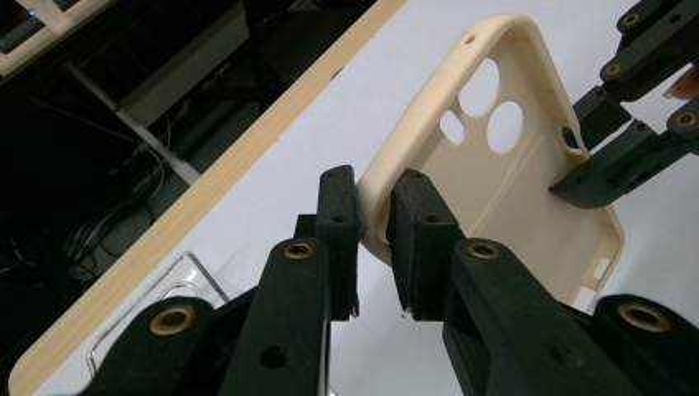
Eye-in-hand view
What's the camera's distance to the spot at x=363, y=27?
around 22.4 in

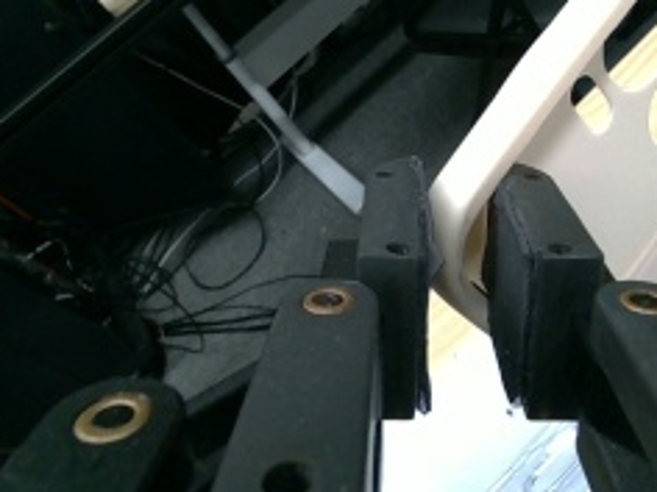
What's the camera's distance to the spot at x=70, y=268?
around 71.3 in

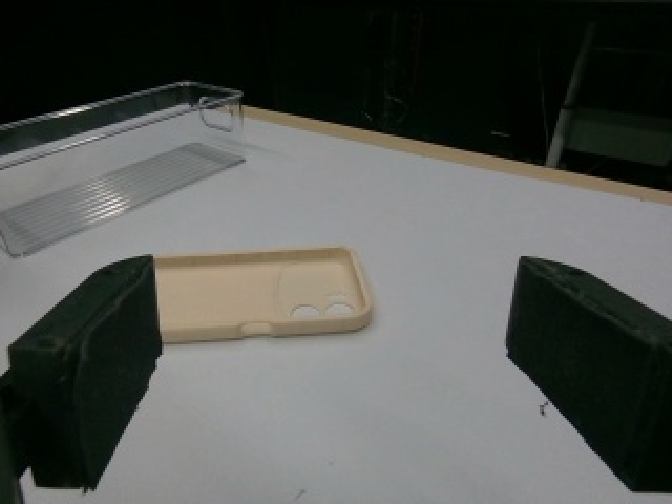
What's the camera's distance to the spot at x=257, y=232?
around 14.4 in

